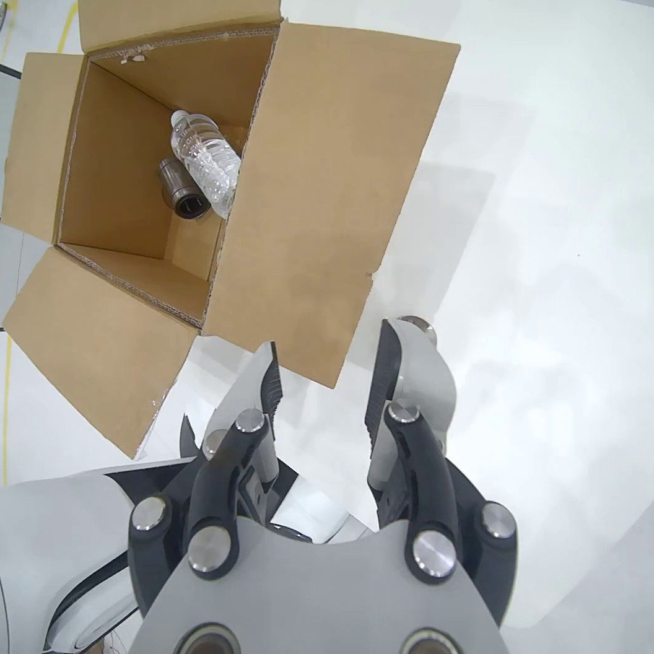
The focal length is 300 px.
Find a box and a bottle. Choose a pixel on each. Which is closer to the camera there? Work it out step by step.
Box: pixel (328, 114), depth ≈ 19.3 cm
Bottle: pixel (199, 143), depth ≈ 38.4 cm
Compare the depths: 19.3 < 38.4
Closer: box
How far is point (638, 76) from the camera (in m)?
0.222
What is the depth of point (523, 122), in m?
0.266
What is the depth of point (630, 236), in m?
0.239
